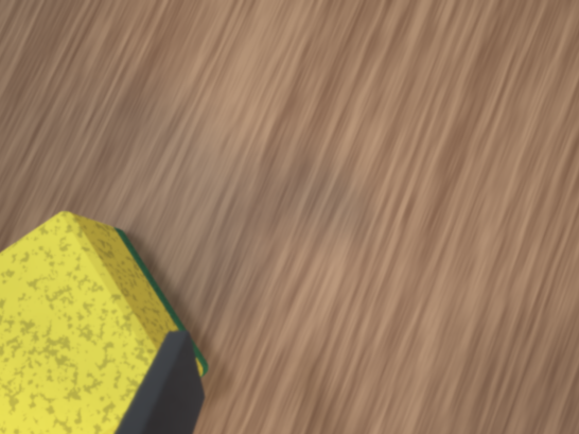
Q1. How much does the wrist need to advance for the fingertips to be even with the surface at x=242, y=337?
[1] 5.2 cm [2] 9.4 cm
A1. 1

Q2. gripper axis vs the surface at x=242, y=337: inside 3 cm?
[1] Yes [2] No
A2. 2

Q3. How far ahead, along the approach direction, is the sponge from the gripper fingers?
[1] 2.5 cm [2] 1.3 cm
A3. 1

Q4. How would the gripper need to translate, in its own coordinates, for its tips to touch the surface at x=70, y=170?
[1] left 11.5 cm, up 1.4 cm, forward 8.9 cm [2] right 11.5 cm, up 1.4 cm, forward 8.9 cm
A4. 1

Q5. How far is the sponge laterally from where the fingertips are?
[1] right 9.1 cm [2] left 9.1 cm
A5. 2

